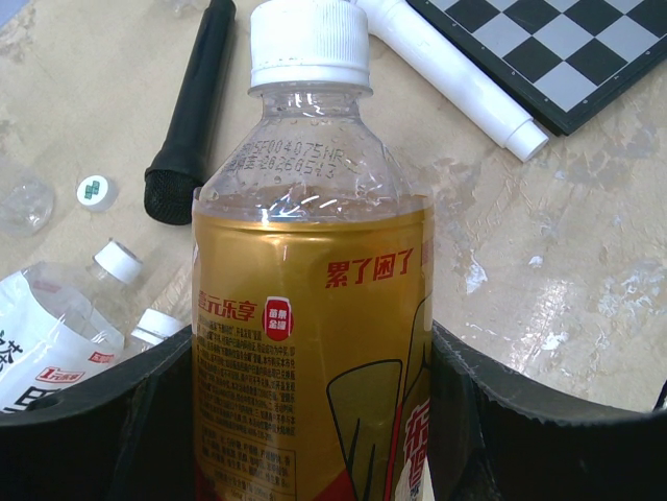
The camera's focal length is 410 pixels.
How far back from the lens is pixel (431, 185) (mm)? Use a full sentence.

From the lens, pixel (431, 185) is about 330 mm away.

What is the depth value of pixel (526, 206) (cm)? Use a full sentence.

From the lens, pixel (526, 206) is about 31.6 cm away.

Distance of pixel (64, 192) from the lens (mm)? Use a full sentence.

Pixel (64, 192) lies at roughly 365 mm from the camera.

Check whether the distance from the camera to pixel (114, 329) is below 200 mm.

Nope

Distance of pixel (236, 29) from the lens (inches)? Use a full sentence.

The distance from the camera to pixel (236, 29) is 15.9 in.

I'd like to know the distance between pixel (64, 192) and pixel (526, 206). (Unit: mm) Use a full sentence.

The segment joining pixel (64, 192) and pixel (526, 206) has a length of 400 mm.

